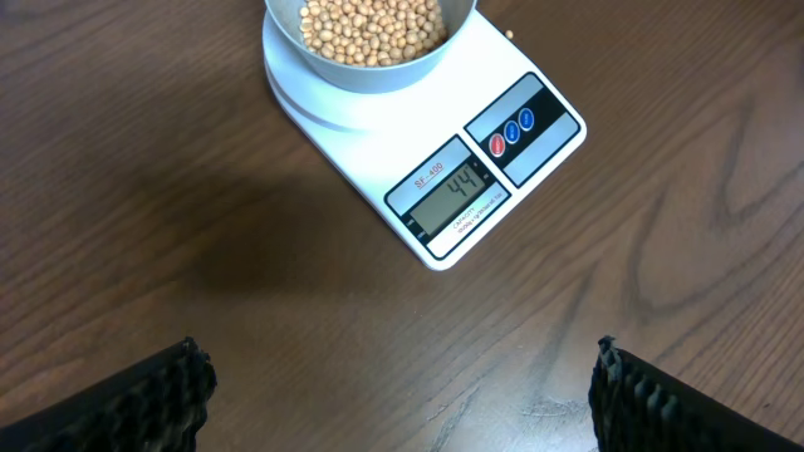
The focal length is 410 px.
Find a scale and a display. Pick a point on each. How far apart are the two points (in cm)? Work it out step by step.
Scale: pixel (445, 146), depth ≈ 27.0 cm
Display: pixel (450, 196), depth ≈ 26.6 cm
Difference in the image plane ≈ 3.4 cm
Depth difference = 27.0 - 26.6 = 0.4 cm
Distance = √(difference in the image plane² + depth difference²) = √(3.4² + 0.4²) = 3.4 cm
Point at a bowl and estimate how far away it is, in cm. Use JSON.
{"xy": [369, 80], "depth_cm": 23.1}
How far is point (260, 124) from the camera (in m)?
0.29
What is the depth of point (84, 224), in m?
0.27
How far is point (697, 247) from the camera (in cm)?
28.5
